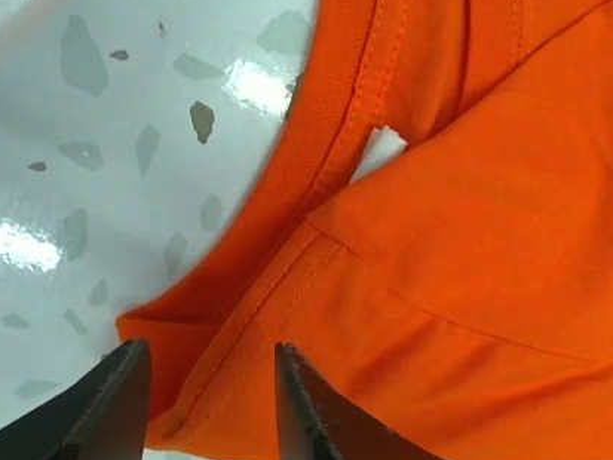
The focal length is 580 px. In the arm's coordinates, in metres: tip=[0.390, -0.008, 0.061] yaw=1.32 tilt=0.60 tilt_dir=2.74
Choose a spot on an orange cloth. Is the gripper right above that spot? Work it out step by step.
Orange cloth: at (497, 293)
Going straight down, the gripper lands at: (201, 296)
Error right in the image: about 0.104 m
Error up in the image: about -0.001 m
Image right, in the arm's axes = (cos(yaw), sin(yaw)) = (cos(1.32), sin(1.32)) = (0.248, 0.969)
Image up, in the arm's axes = (-sin(yaw), cos(yaw)) = (-0.969, 0.248)
Move = error right * image right + error up * image up = 0.104 * (0.248, 0.969) + (-0.001) * (-0.969, 0.248) = (0.027, 0.101) m
Goal = tip + move = (0.390, -0.008) + (0.027, 0.101) = (0.417, 0.093) m
Distance to move = sqrt(0.027^2 + 0.101^2) = 0.105 m
Lined up (within 0.02 m)? 0.105 >= 0.02, so no
